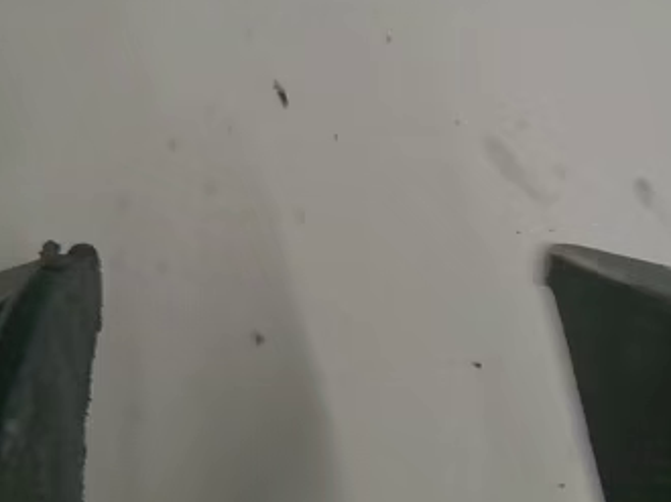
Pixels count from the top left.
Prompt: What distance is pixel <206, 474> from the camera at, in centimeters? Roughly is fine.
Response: about 11 centimeters

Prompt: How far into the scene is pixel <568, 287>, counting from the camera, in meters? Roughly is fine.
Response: about 0.10 meters

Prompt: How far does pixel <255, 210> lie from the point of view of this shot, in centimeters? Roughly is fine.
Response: about 14 centimeters

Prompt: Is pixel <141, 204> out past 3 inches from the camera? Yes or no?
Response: yes

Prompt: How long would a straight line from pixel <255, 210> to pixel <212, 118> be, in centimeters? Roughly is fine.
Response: about 2 centimeters

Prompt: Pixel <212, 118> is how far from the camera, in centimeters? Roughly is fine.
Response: about 15 centimeters

